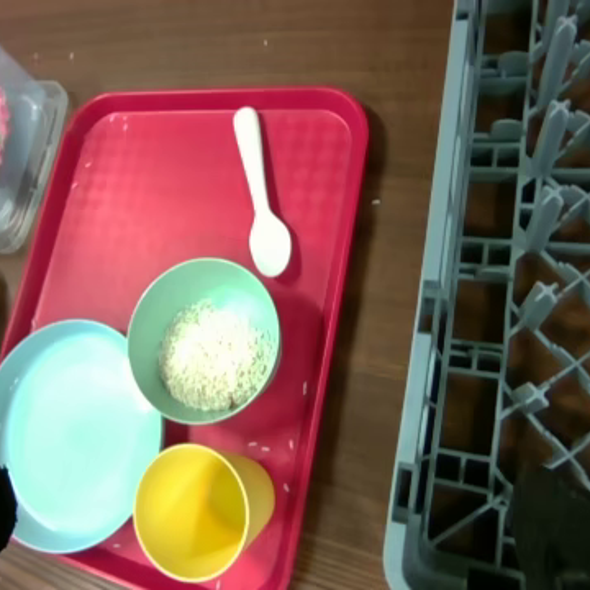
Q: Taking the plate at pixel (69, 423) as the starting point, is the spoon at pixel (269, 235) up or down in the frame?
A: up
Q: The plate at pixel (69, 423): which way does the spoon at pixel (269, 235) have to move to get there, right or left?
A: left
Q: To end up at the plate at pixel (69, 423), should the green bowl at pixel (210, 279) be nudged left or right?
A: left
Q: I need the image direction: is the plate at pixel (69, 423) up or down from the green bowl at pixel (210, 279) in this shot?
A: down
